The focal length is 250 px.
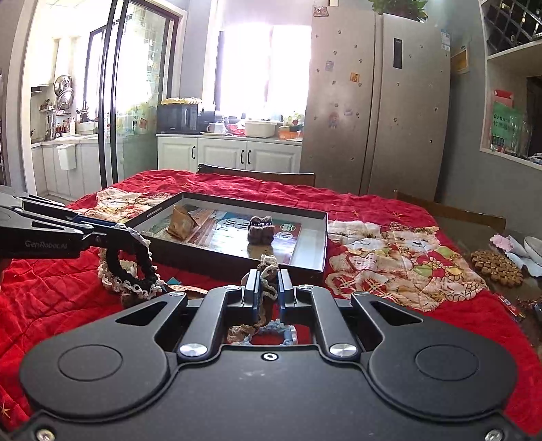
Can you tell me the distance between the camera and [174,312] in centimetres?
7.4

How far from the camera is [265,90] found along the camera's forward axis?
221.7cm

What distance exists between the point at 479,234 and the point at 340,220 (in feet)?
1.57

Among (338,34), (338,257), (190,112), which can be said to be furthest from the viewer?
(190,112)

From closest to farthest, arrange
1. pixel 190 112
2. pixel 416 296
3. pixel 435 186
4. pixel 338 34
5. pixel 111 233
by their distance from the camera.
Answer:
pixel 111 233
pixel 416 296
pixel 338 34
pixel 435 186
pixel 190 112

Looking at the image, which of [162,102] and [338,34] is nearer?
[338,34]

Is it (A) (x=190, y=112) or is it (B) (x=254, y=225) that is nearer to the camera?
(B) (x=254, y=225)

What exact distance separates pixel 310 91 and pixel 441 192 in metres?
1.07

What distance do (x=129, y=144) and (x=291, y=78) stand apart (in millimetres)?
1619

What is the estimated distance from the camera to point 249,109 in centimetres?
231.0

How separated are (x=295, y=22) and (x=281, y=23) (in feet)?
0.46

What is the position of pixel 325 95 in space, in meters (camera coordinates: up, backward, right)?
(0.745, -1.376, 0.325)

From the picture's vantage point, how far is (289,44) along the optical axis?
1991 millimetres

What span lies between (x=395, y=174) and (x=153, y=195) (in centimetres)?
137.5

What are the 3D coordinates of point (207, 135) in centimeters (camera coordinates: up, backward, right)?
(70.9, -202.3, -53.3)

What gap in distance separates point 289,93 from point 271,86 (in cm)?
19.8

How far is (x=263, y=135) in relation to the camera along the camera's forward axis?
6.666ft

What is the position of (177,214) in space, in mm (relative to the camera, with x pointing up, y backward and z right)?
(9, -422, -161)

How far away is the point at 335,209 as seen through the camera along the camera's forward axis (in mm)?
626

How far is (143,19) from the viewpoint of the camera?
1.68m

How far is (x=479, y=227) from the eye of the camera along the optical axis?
0.64 meters

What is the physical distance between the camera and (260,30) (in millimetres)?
1995

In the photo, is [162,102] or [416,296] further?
[162,102]
